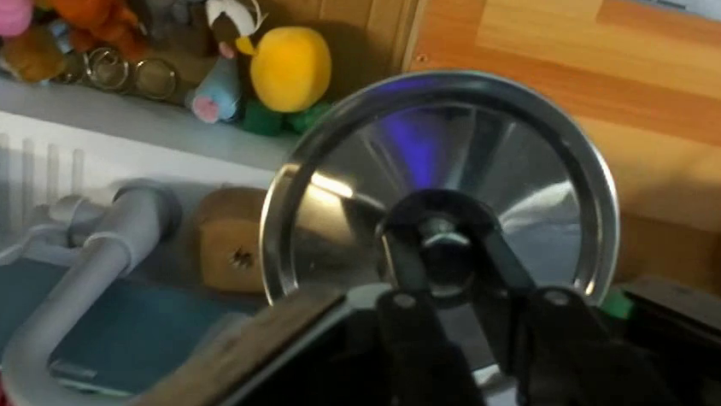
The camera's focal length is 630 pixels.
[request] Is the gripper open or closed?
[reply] The gripper seems to be closed on the knob of a lid.
[request] Camera-wise, pixel [633, 237] or the round silver lid at [350, 160], which is closer?
[reply] the round silver lid at [350, 160]
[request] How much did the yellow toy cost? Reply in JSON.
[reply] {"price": null, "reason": "The price can't be told from the photo."}
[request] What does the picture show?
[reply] A gripper is at the knob of a round, shiny metal lid, with a toy-like sink and faucet, colorful plush toys and a wood-patterned surface around it.
